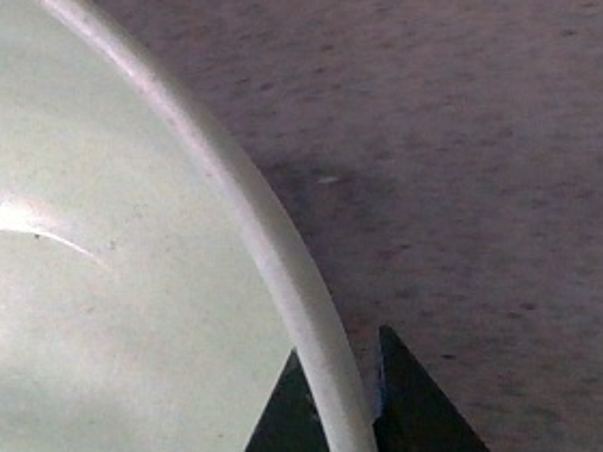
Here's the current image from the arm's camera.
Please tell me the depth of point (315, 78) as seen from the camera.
284 millimeters
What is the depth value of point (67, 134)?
124 millimeters
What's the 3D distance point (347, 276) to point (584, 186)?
75 millimeters
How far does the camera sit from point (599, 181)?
257 millimeters
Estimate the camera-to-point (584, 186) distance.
257 millimeters
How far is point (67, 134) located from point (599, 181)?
180 millimeters
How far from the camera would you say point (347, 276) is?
262 millimeters
